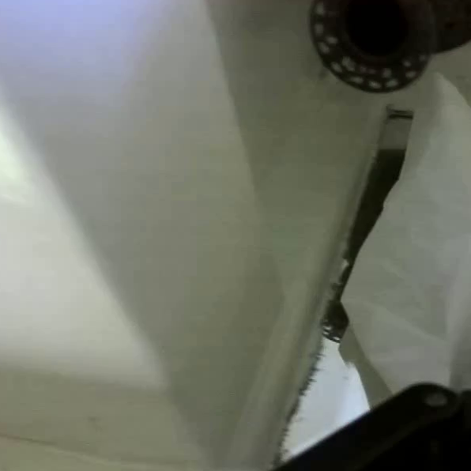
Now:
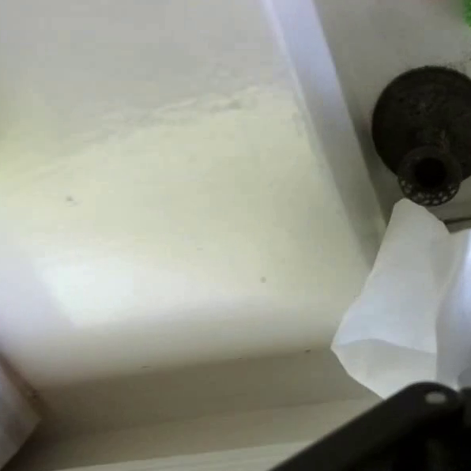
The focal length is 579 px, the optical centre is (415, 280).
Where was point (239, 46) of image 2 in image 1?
out of view
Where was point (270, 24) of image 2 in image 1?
out of view
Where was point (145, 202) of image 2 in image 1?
out of view
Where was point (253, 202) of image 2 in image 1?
out of view
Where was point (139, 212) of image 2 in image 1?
out of view
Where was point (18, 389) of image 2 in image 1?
out of view
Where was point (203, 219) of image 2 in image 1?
out of view
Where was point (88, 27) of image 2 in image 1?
out of view
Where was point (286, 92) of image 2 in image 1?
out of view
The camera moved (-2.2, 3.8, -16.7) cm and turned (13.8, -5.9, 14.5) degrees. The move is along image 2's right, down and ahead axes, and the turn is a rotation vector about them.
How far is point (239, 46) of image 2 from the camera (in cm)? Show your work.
Match in image 1: out of view, so can't triangulate
Depth ≈ 21.4 cm
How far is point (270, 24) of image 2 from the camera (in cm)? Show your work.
Match in image 1: out of view, so can't triangulate
Depth ≈ 20.9 cm
